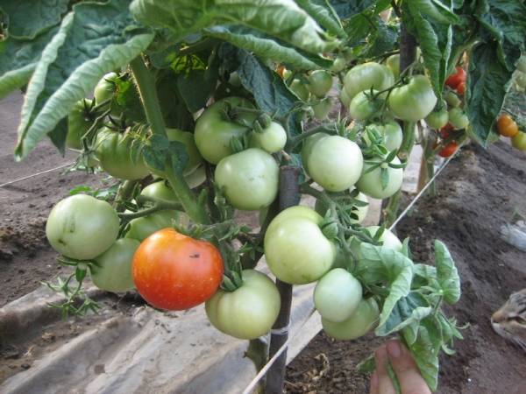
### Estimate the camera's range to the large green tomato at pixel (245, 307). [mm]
The depth is 629 mm.

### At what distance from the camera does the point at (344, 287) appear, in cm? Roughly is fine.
That's 61 cm.

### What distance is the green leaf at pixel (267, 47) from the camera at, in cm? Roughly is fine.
Approximately 52 cm.

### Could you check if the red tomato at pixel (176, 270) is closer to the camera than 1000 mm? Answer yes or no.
yes

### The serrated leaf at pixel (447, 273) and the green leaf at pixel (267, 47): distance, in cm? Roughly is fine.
24 cm

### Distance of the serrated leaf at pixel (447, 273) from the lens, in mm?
The serrated leaf at pixel (447, 273) sits about 626 mm away.

